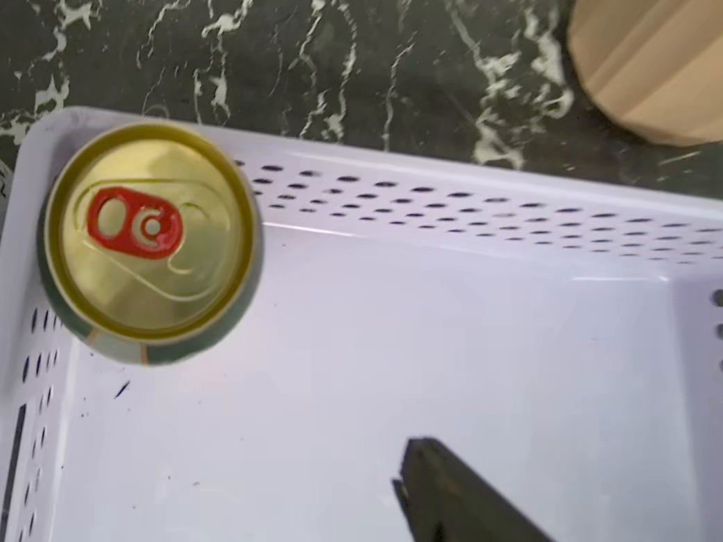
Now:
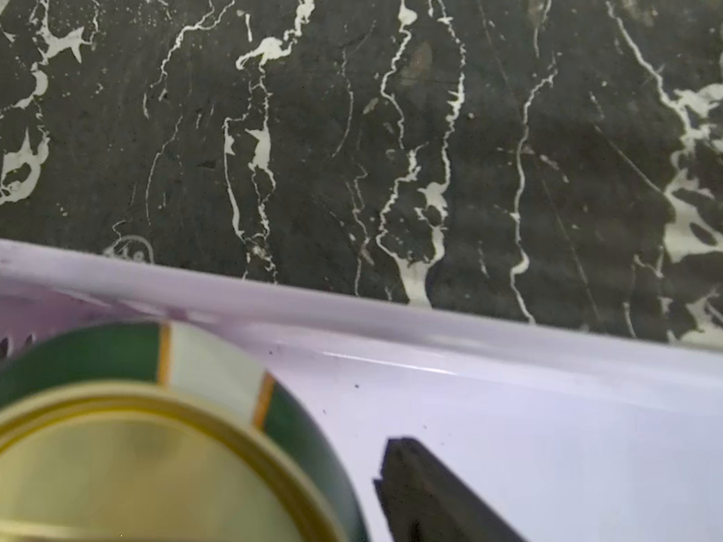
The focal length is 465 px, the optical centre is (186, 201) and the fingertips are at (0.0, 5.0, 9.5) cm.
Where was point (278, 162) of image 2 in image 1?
[231, 100]
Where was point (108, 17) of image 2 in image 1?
out of view
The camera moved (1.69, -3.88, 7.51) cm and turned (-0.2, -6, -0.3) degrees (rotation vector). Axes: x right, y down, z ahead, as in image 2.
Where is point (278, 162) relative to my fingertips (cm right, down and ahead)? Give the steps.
In image 1: (231, 100)
Lens distortion: small, but non-square pixels can throw off triangulation
Depth by eye ≈ 17.6 cm
Right of the camera = (x - centre x) · depth / focal length = (278 - 186) · 17.6 / 465 = 3.5 cm
Down from the camera = (y - centre y) · depth / focal length = (162 - 201) · 17.6 / 465 = -1.5 cm
Offset = (right, down, depth) - fingertips = (3.5, -1.5, 17.6) - (0.0, 5.0, 9.5) = (3.5, -6.5, 8.1) cm
If I closed now, would that point be between the fingertips? no
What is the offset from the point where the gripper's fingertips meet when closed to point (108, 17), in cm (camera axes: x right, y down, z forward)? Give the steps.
In image 1: out of view, so can't triangulate
Depth by eye ≈ 19.1 cm
Right of the camera ≈ -3.2 cm
Down from the camera ≈ -7.1 cm
Offset = (right, down, depth) - fingertips = (-3.2, -7.1, 19.1) - (0.0, 5.0, 9.5) = (-3.2, -12.1, 9.6) cm
If I closed now, would that point be between the fingertips? no
